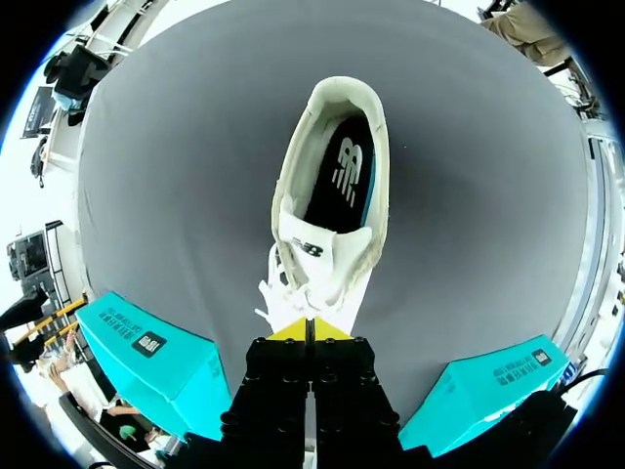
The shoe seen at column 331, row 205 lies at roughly 185 millimetres from the camera.
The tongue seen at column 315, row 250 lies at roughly 122 millimetres from the camera.
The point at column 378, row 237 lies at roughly 127 millimetres from the camera.
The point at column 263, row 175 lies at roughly 228 millimetres from the camera.
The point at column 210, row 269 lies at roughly 262 millimetres from the camera.
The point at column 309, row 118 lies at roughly 134 millimetres from the camera.
